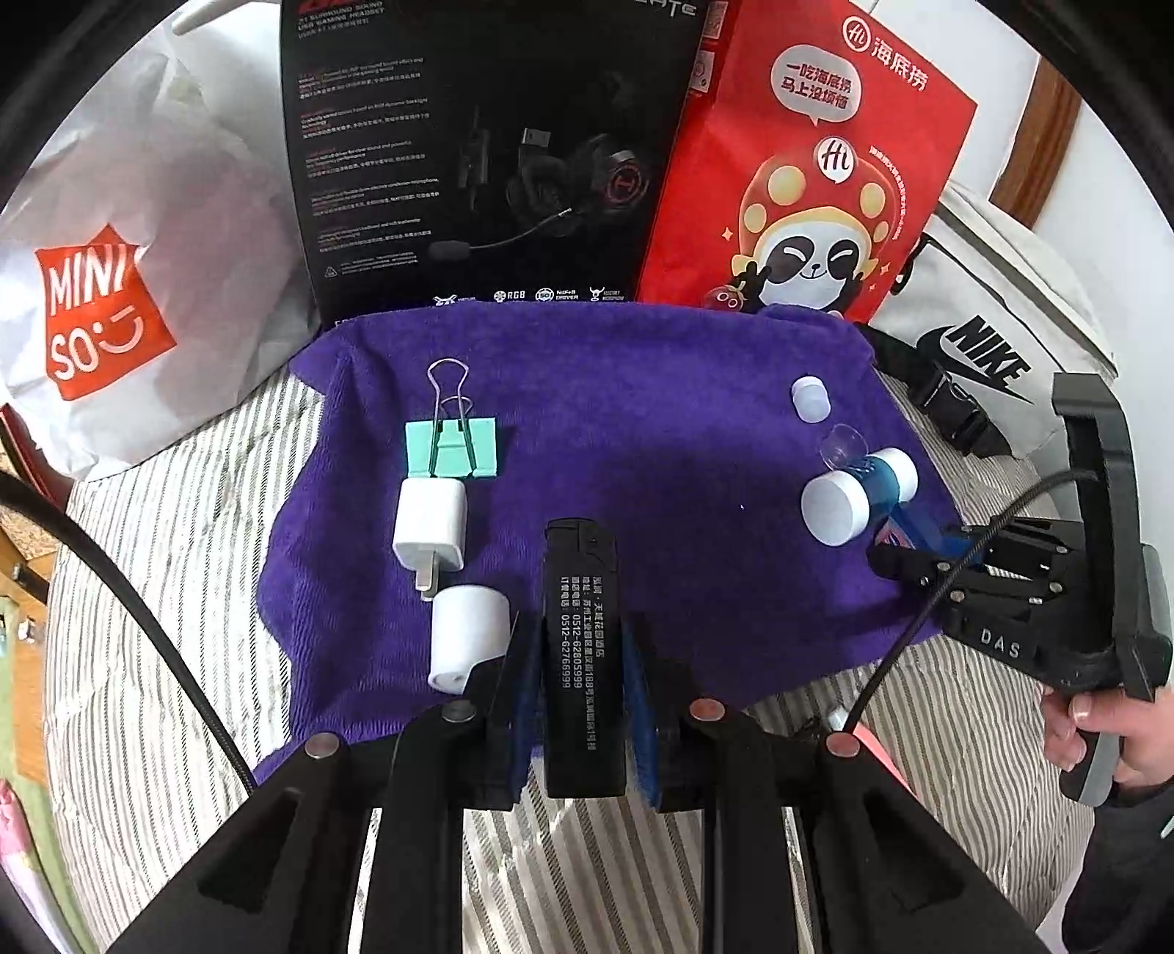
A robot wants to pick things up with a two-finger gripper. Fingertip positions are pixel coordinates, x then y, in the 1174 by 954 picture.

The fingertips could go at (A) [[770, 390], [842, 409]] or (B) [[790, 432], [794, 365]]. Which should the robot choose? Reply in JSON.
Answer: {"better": "A", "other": "blocked"}

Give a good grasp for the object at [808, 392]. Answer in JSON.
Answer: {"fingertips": [[776, 379], [839, 427]]}

